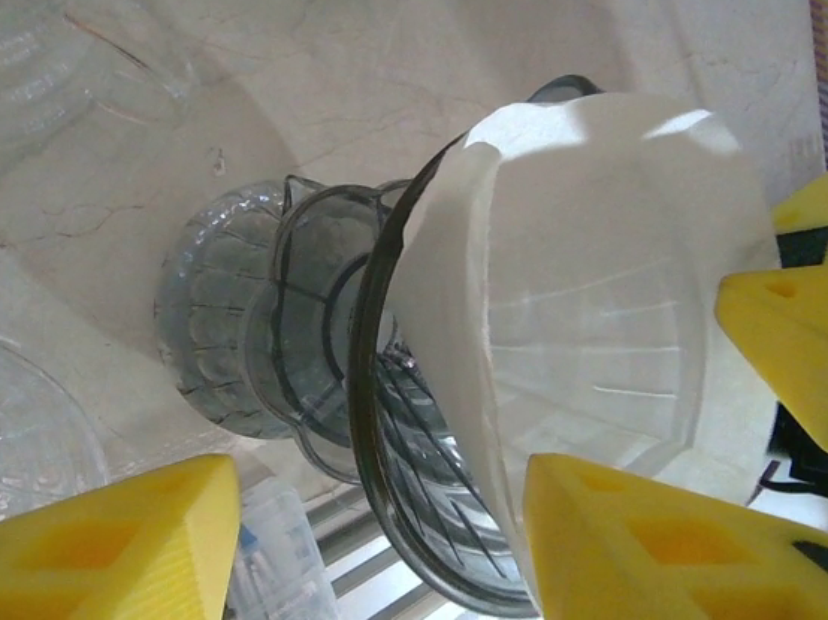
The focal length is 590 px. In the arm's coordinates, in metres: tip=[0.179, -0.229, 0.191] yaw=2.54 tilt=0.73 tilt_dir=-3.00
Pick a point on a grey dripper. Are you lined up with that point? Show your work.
Grey dripper: at (281, 336)
Spot straight below the gripper: (362, 475)
Offset right in the image: about 0.019 m (measured in the arm's xy plane; from this camera angle, the point appears left of the landing spot)
Offset up in the image: about 0.015 m
Image right, in the arm's axes = (cos(yaw), sin(yaw)) = (cos(2.54), sin(2.54)) = (-0.824, 0.566)
Image up, in the arm's axes = (-sin(yaw), cos(yaw)) = (-0.566, -0.824)
Move = offset right * image right + offset up * image up = 0.019 * (-0.824, 0.566) + 0.015 * (-0.566, -0.824) = (-0.024, -0.002) m
New position = tip + move = (0.179, -0.229) + (-0.024, -0.002) = (0.155, -0.231) m
Distance to move = sqrt((-0.024)^2 + (-0.002)^2) = 0.024 m
Lined up (within 0.02 m)? 0.024 >= 0.02, so no
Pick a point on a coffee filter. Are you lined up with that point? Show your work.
Coffee filter: at (610, 307)
Spot straight below the gripper: (362, 475)
Offset right in the image: about 0.080 m
Offset up in the image: about 0.025 m
Image right, in the arm's axes = (cos(yaw), sin(yaw)) = (cos(2.54), sin(2.54)) = (-0.824, 0.566)
Image up, in the arm's axes = (-sin(yaw), cos(yaw)) = (-0.566, -0.824)
Move = offset right * image right + offset up * image up = 0.080 * (-0.824, 0.566) + 0.025 * (-0.566, -0.824) = (-0.080, 0.025) m
New position = tip + move = (0.179, -0.229) + (-0.080, 0.025) = (0.099, -0.204) m
Distance to move = sqrt((-0.080)^2 + 0.025^2) = 0.084 m
Lined up (within 0.02 m)? 0.084 >= 0.02, so no
